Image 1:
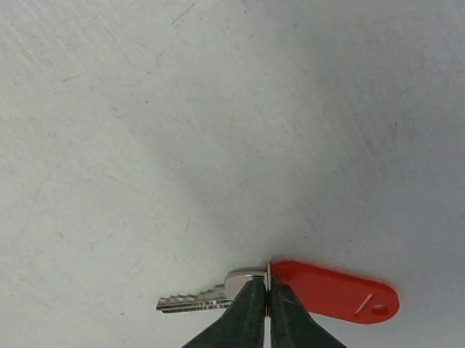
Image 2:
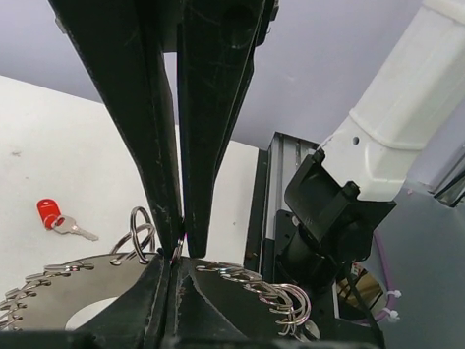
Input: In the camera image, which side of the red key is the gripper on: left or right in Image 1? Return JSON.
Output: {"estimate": "left"}
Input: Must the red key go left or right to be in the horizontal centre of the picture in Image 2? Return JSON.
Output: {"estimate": "right"}
